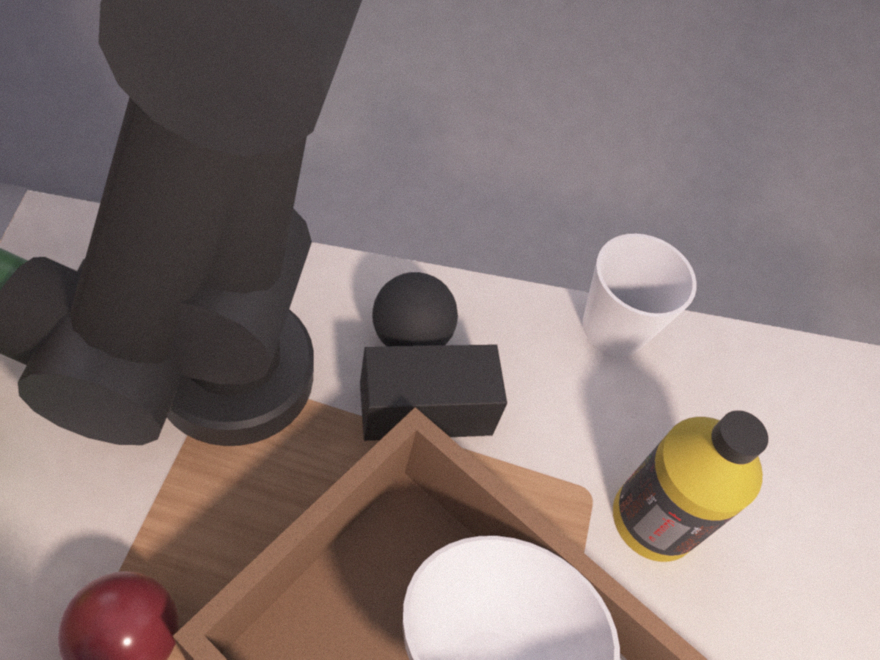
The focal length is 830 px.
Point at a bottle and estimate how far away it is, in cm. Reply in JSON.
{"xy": [691, 485], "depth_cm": 51.2}
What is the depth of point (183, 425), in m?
0.580
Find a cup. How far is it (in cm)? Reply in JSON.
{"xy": [639, 286], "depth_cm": 69.6}
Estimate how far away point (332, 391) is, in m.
0.633
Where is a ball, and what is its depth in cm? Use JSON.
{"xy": [119, 620], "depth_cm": 46.1}
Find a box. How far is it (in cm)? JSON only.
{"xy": [433, 388], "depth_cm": 58.3}
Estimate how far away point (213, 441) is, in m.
0.586
